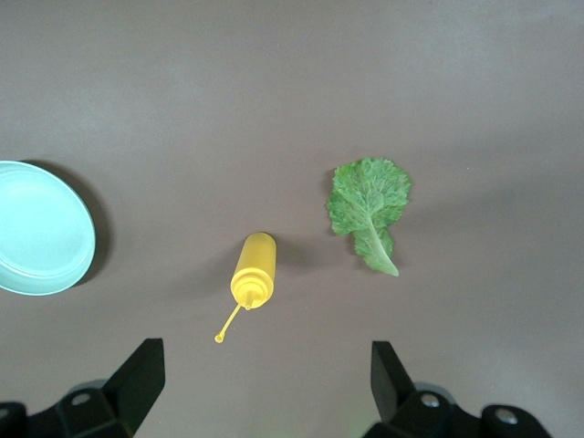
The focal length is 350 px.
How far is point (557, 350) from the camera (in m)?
0.583
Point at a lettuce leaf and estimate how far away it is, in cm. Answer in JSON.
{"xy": [368, 206], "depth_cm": 48.6}
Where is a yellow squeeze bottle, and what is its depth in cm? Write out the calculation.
Pixel: (254, 273)
Edges: (230, 284), (271, 296)
Size in pixels = sqrt((271 - 230)**2 + (296 - 284)**2) = 43 px
Real size ~ 4.6 cm
Distance from the camera = focal length * real size / size in pixels = 350 * 4.6 / 43 = 37.4 cm
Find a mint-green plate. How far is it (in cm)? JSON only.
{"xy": [36, 229], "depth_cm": 51.1}
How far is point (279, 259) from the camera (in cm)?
53.3
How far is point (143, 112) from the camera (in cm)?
47.1
